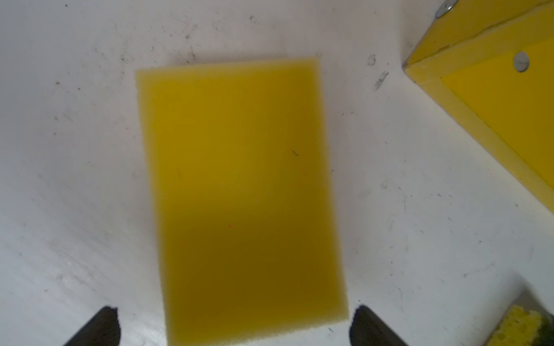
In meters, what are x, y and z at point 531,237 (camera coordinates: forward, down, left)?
(0.180, 0.033, -0.138)

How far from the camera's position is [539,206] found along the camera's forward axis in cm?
18.1

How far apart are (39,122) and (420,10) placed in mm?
192

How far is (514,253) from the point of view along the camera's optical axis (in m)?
0.178

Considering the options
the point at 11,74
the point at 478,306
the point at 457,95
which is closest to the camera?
the point at 11,74

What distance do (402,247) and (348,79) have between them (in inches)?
3.38

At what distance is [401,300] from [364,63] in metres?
0.116

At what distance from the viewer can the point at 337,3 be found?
5.56 inches

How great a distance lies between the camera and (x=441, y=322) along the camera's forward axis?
0.544ft

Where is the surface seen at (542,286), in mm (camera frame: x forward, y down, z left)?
(184, 59, -145)

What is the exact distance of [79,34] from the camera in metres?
0.108

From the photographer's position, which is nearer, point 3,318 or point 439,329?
point 3,318

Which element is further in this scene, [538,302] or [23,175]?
[538,302]

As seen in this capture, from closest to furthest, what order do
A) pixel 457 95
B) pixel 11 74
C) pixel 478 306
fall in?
pixel 11 74 < pixel 457 95 < pixel 478 306

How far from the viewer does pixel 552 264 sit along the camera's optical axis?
18.5cm

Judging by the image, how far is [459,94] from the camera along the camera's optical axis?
15.0 cm

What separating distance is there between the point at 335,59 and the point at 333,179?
2.21 inches

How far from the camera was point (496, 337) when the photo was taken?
0.173 m

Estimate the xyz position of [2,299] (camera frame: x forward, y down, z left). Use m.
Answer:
(0.102, 0.051, 0.118)

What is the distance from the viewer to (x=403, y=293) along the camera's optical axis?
0.158 meters

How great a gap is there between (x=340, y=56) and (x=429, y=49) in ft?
0.128

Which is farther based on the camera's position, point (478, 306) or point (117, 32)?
point (478, 306)

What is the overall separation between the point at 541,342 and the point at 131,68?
232 millimetres
